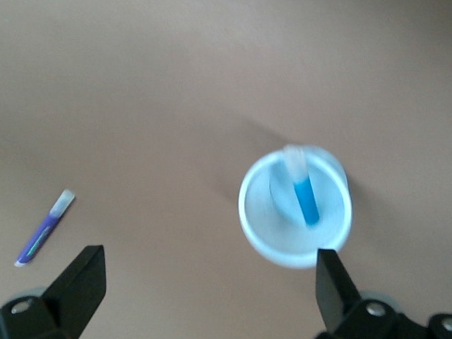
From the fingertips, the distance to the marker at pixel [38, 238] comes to 40.7 cm.
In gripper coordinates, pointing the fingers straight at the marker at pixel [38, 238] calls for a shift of 25.0 cm left and 12.3 cm down.
